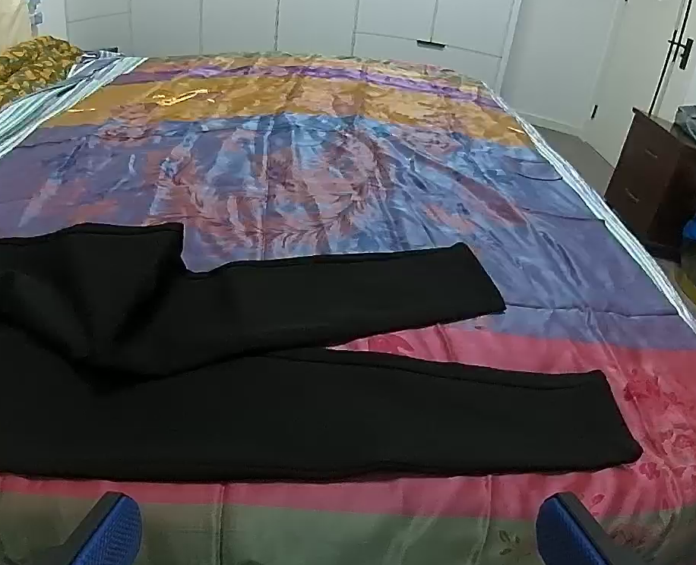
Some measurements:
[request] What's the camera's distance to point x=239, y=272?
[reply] About 55.4cm.
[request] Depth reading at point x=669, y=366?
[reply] About 50.8cm.
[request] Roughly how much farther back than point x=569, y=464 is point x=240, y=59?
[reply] About 114.4cm.
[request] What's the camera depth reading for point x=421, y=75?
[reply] About 153.6cm.
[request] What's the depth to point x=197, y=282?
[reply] About 53.3cm.
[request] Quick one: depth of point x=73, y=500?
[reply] About 30.0cm.
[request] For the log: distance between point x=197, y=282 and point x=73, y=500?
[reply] About 29.1cm.
